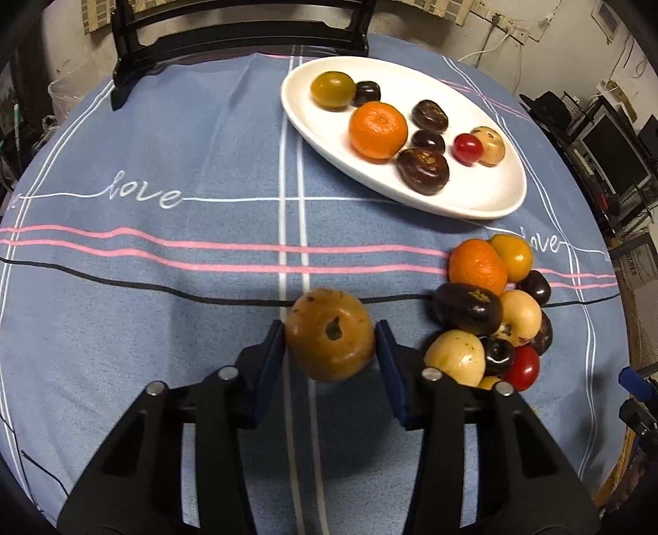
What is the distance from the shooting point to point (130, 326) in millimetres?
109

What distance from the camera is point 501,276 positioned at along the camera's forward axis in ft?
0.45

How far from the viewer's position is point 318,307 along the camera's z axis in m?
0.11

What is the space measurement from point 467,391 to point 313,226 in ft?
0.42

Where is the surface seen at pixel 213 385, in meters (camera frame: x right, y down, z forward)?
(-0.037, 0.041, 0.069)

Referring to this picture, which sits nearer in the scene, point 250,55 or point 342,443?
point 342,443

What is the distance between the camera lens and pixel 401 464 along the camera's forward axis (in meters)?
0.11

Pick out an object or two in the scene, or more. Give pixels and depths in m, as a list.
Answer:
- brown round fruit (330, 334): 0.104 m

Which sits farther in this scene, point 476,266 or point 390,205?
point 390,205

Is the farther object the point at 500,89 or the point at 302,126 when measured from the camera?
the point at 500,89

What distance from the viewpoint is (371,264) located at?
0.515 feet

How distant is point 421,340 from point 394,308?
0.03 meters

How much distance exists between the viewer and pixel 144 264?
0.401ft

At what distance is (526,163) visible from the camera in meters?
0.25

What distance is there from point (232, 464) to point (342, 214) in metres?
0.15

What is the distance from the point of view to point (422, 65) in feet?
1.04

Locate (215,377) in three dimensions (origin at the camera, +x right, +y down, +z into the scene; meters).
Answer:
(-0.038, 0.039, 0.073)

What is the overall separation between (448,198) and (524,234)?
10.5 cm
